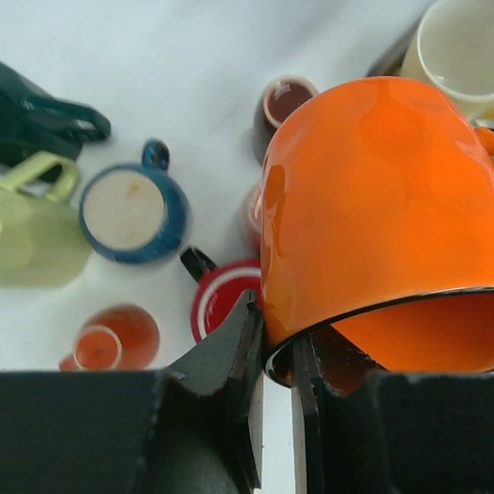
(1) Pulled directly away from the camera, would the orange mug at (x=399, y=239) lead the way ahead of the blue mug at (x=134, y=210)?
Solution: no
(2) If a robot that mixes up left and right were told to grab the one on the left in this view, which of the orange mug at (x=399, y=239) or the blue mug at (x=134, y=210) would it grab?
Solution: the orange mug
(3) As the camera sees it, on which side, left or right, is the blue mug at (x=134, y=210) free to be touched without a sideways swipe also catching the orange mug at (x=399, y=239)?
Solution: left
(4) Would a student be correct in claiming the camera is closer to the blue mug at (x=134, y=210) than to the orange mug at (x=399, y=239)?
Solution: no
